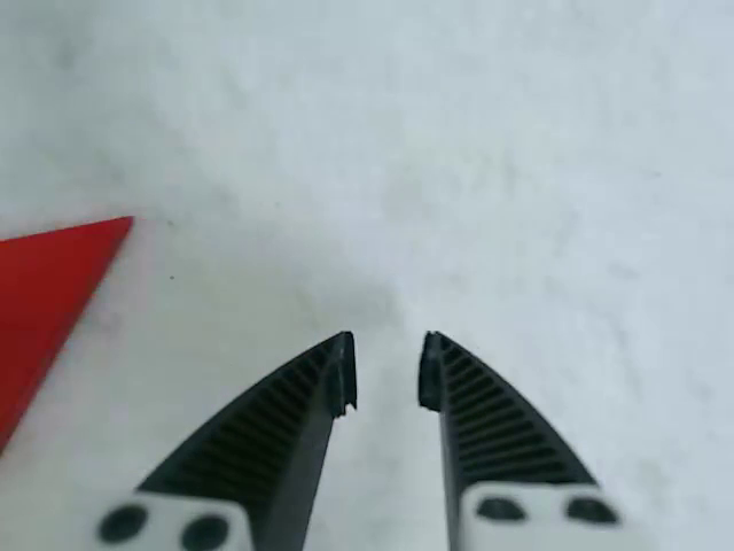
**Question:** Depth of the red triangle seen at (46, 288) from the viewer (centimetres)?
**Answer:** The z-distance from the camera to the red triangle seen at (46, 288) is 14.3 centimetres.

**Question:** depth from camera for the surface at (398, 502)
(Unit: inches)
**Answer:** The distance between the lens and the surface at (398, 502) is 6.0 inches.

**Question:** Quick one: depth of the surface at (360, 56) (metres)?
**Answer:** In camera coordinates, the surface at (360, 56) has a depth of 0.127 metres.

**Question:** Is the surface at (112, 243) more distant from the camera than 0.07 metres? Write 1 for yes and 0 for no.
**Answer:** 1

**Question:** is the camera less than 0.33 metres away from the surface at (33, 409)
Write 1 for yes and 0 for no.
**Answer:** 1

